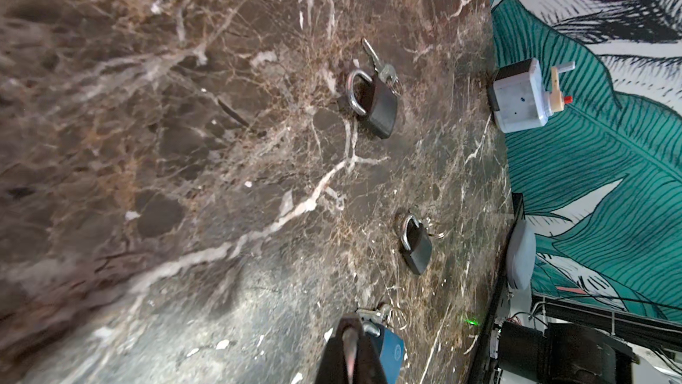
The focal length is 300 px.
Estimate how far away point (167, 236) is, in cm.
11.2
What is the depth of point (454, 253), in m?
0.341
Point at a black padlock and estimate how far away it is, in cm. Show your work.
Pixel: (416, 246)
Edge pixels: (406, 215), (423, 271)
Size in the image = √((423 − 406)² + (271 − 215)²) = 59 px
Real size ≈ 4.7 cm
Depth = focal length × real size / size in the image = 300 × 4.7 / 59 = 23.9 cm
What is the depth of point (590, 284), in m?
0.653
